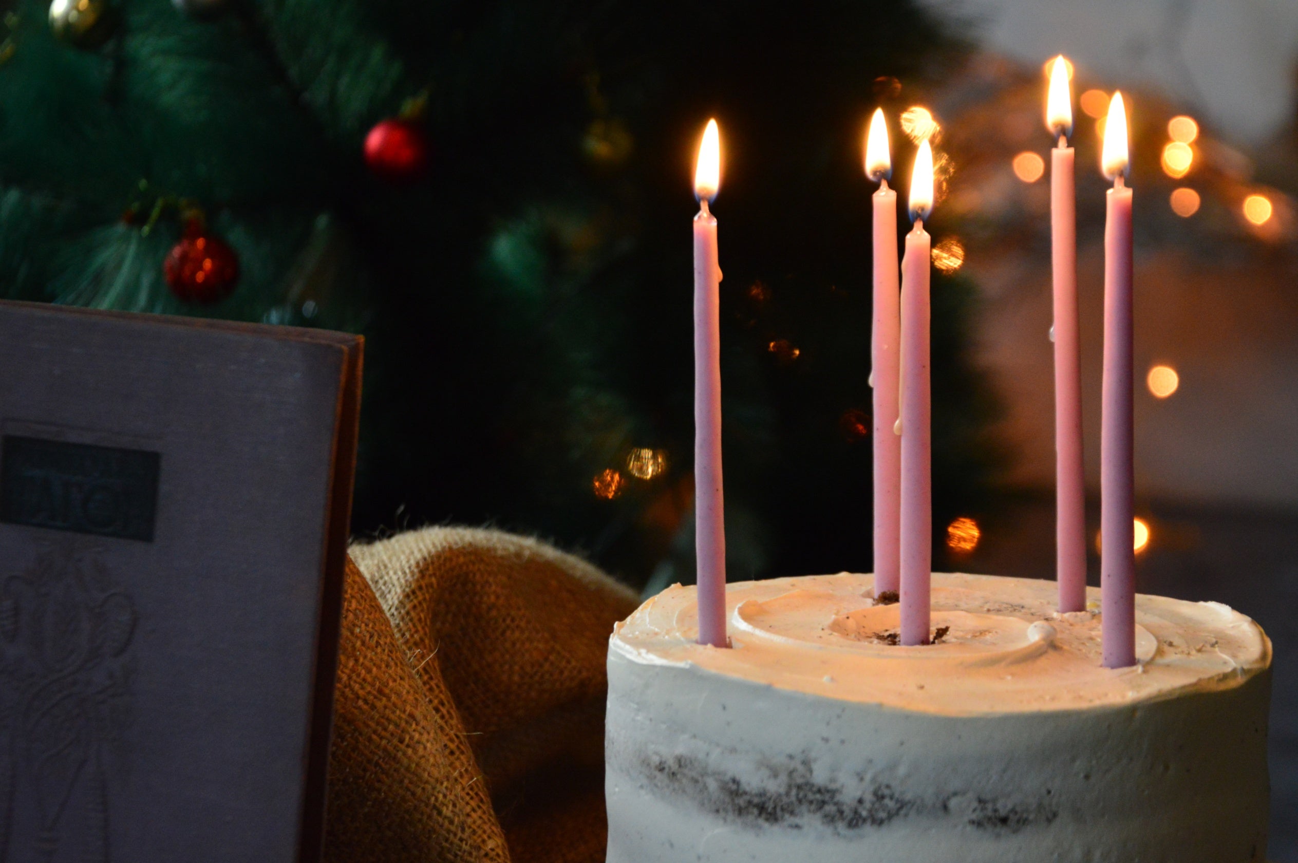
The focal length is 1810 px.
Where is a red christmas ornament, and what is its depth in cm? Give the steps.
Location: (201, 266)
Opposite edges: (185, 232), (220, 300)
Size in the image = √((220 − 185)² + (300 − 232)²) = 76 px
Real size ≈ 4.5 cm
Depth = focal length × real size ÷ size in the image = 1810 × 4.5 ÷ 76 = 107.2 cm
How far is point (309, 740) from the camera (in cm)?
71.0
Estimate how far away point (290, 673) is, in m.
0.71
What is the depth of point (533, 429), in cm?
120.9
